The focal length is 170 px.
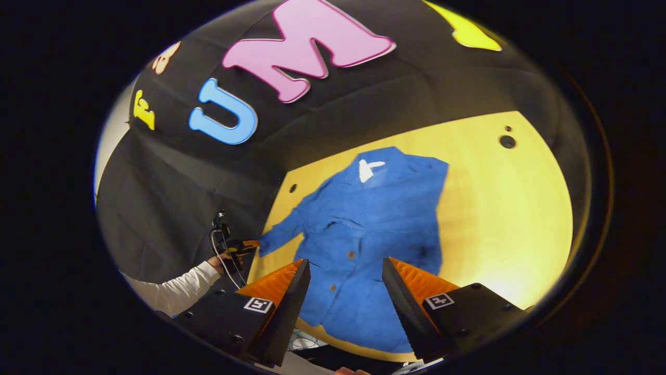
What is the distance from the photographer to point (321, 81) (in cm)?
32.4

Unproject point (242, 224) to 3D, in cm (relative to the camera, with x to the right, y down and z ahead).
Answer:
(-64.9, 26.0, 102.8)

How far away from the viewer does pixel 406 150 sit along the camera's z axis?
45.2 cm

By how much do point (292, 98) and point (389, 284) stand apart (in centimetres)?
49.3

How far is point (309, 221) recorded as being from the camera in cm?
56.7

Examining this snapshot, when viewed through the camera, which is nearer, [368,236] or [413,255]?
[413,255]

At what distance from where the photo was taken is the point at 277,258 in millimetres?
579

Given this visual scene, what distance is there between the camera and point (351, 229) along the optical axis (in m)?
0.422

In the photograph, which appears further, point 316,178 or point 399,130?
point 316,178

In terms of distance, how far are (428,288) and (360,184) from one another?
435mm

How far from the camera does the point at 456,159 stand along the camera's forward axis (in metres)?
0.326

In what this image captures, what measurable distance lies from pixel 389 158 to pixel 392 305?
0.435 meters

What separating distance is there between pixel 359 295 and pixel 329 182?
17.41 inches

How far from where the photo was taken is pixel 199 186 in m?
0.768

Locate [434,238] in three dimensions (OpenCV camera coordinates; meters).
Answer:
(0.196, 0.103, 0.270)

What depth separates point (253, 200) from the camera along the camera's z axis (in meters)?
1.002

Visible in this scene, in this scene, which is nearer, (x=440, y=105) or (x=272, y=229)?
(x=440, y=105)
